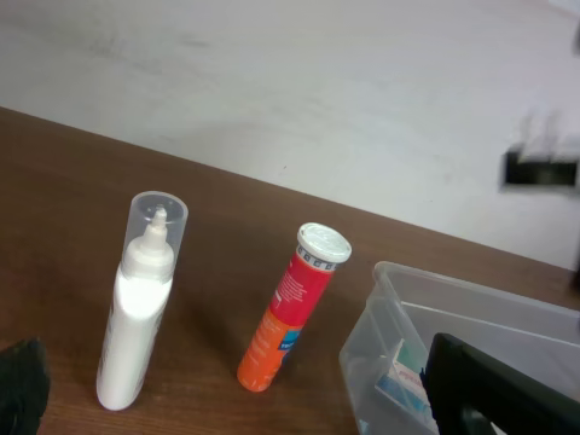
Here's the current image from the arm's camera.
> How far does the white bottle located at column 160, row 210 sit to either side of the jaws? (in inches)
Just about 1.6 in left.
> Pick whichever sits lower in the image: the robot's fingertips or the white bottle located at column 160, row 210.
The robot's fingertips are lower in the image.
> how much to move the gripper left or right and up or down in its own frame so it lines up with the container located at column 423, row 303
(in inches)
It's 6.1 in right and 5.4 in down.
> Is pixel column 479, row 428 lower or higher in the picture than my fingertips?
In the picture, pixel column 479, row 428 appears lower than the fingertips.
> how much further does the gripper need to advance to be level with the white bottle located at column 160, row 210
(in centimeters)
Roughly 11.2 cm ahead of the tips.
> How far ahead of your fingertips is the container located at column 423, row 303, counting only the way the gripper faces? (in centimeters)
19.2 cm from the fingertips.
